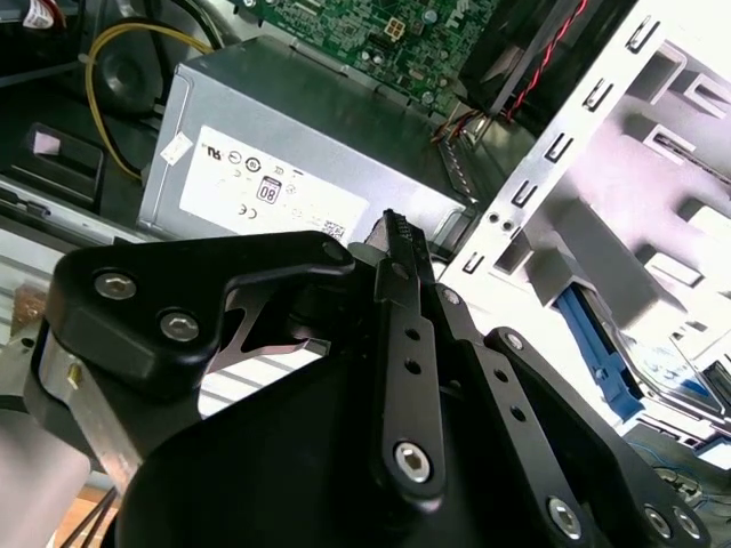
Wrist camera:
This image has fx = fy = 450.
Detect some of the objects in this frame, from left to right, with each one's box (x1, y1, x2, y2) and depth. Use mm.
yellow cable: [85, 23, 214, 180]; 265 mm
silver power supply unit: [139, 37, 474, 248]; 190 mm
green circuit board: [249, 0, 500, 115]; 296 mm

